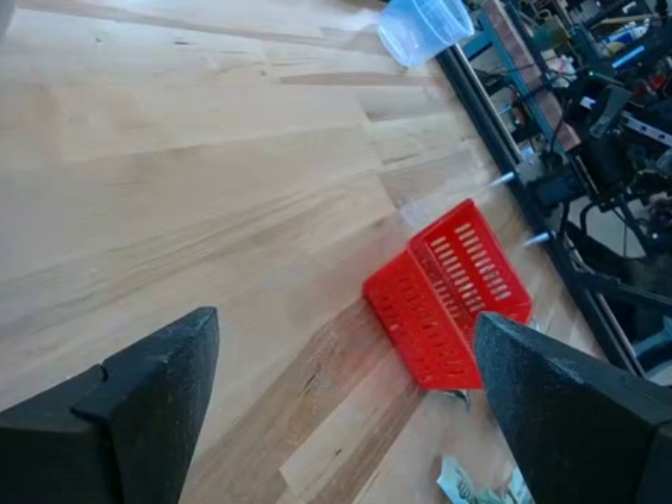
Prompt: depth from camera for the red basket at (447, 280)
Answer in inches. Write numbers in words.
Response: seventeen inches

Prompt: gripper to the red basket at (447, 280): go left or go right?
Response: right

